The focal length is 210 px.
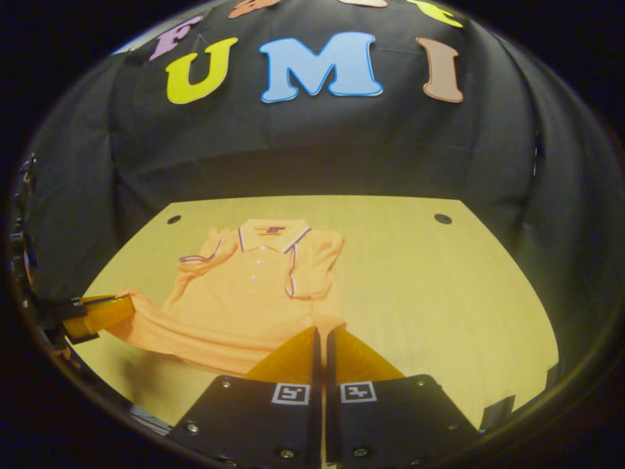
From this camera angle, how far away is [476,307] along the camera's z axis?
25.6cm

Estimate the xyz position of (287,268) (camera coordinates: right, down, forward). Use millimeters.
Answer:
(-47, 71, 378)

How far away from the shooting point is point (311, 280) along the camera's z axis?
1.097 ft

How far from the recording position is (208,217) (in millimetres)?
580

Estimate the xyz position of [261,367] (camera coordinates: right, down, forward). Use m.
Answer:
(-0.027, 0.077, 0.084)

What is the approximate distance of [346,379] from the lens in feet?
0.244

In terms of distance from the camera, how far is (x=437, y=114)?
17.37 inches

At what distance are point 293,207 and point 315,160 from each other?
175mm

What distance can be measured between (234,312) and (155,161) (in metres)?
0.759

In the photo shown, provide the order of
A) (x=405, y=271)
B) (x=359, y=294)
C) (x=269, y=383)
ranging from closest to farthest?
(x=269, y=383)
(x=359, y=294)
(x=405, y=271)

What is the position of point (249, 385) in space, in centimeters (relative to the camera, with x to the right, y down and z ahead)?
(-2.8, 7.1, 6.1)

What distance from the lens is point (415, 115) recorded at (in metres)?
0.462

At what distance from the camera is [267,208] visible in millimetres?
604

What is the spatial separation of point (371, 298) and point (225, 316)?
23.8 centimetres

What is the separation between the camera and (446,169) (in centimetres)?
54.7

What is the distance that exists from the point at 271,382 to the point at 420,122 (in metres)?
0.695

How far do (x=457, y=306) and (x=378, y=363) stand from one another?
283 millimetres

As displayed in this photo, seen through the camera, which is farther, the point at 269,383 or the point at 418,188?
the point at 418,188

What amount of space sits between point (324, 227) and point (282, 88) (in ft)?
1.574

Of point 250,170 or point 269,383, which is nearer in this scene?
point 269,383

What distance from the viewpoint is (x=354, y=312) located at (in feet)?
0.959

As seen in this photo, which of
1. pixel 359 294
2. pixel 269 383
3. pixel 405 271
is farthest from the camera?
pixel 405 271

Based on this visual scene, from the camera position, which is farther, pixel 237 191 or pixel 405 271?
pixel 237 191
